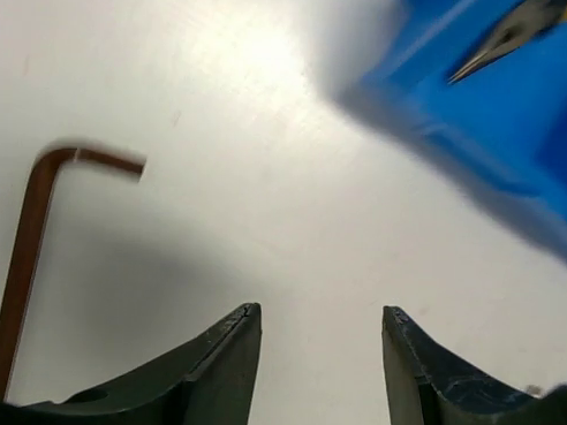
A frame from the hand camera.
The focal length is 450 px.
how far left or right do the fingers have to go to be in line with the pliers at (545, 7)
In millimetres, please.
I'd say 128 millimetres to the right.
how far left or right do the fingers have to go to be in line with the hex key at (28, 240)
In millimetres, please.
I'd say 146 millimetres to the left.
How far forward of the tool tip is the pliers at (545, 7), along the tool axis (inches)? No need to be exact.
Roughly 8 inches.
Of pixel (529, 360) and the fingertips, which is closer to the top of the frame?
The fingertips are closer to the top edge than pixel (529, 360).
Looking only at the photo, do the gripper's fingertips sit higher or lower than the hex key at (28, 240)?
In the photo, the gripper's fingertips appear lower than the hex key at (28, 240).
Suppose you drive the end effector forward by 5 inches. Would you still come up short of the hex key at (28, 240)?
nope
